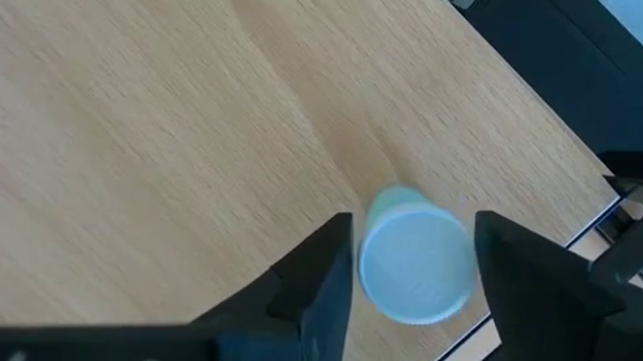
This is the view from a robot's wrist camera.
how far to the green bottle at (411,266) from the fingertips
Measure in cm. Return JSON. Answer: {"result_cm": 1.2}
